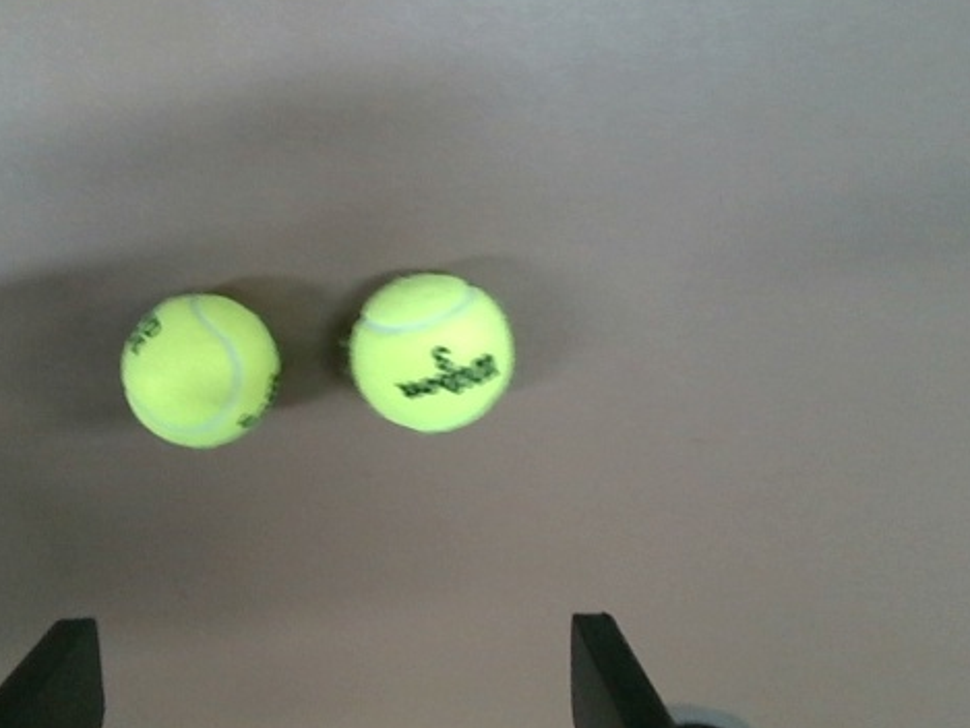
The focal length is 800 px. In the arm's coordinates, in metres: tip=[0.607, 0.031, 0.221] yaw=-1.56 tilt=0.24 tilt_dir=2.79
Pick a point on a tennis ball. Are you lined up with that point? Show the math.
Tennis ball: pixel (199, 356)
Spot straight below the gripper: (392, 351)
Gap right in the image ~ -0.079 m
Gap up in the image ~ -0.003 m
Image right, in the arm's axes = (cos(yaw), sin(yaw)) = (cos(-1.56), sin(-1.56)) = (0.011, -1.000)
Image up, in the arm's axes = (-sin(yaw), cos(yaw)) = (1.000, 0.011)
Move = gap right * image right + gap up * image up = -0.079 * (0.011, -1.000) + (-0.003) * (1.000, 0.011) = (-0.004, 0.079) m
Target = tip + move = (0.607, 0.031) + (-0.004, 0.079) = (0.603, 0.110) m
Length of the move = sqrt((-0.004)**2 + 0.079**2) = 0.079 m
Lined up (within 0.02 m)? 0.079 >= 0.02, so no
